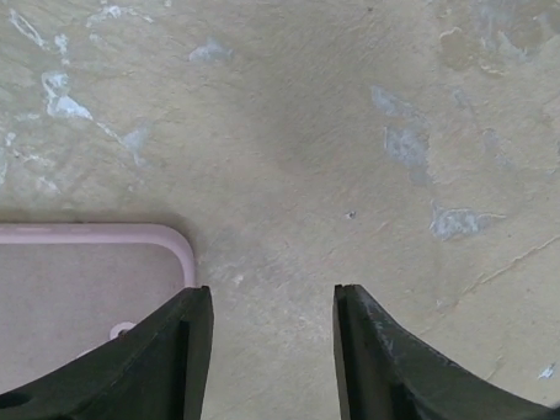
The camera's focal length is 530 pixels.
The depth of the spot at pixel (216, 297) minus the depth of the spot at pixel (362, 343) comes out to 0.09 m.
Comparing how far the spot at pixel (538, 392) and the spot at pixel (46, 107) are from the camera, the nearer is the spot at pixel (46, 107).
The spot at pixel (554, 251) sits 0.20 m from the camera.
The spot at pixel (19, 169) is at a depth of 0.17 m.
Along the camera's viewing axis, the spot at pixel (248, 51) is 0.17 m out.
